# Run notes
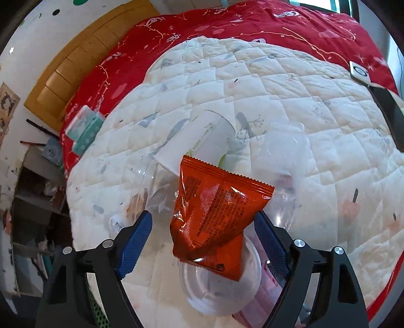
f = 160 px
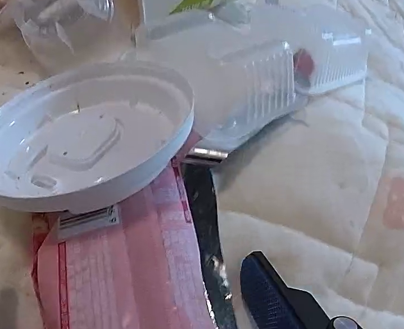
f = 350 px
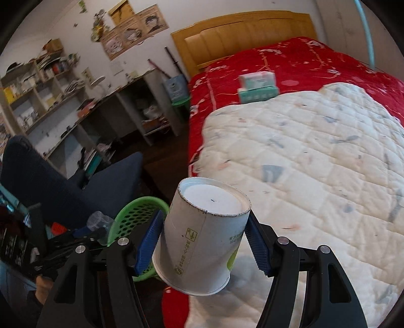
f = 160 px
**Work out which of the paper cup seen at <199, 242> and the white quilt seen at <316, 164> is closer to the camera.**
the paper cup

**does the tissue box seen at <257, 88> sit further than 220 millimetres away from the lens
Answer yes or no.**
yes

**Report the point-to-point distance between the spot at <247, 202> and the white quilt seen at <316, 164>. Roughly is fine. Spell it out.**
two hundred thirty-eight millimetres

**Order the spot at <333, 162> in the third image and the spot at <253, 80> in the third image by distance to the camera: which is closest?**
the spot at <333, 162> in the third image

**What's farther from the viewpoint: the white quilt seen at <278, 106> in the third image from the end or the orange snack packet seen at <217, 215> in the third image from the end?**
the white quilt

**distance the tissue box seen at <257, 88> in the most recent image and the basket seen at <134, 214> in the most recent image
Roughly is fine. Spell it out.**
six hundred forty-five millimetres

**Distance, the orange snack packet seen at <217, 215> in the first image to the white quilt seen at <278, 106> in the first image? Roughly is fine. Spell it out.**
one hundred ninety millimetres

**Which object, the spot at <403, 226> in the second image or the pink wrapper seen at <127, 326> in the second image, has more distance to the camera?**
the spot at <403, 226> in the second image

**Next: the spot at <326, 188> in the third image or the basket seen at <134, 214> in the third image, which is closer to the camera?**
the spot at <326, 188> in the third image

